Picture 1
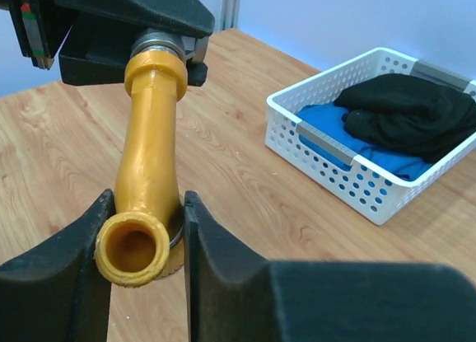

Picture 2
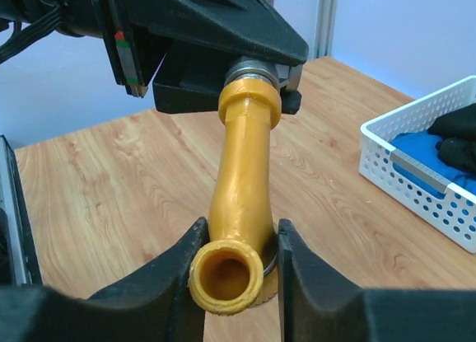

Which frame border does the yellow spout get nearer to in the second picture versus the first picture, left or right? Right.
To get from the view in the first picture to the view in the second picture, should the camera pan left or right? Left.
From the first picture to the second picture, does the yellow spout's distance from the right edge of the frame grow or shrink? Shrink.
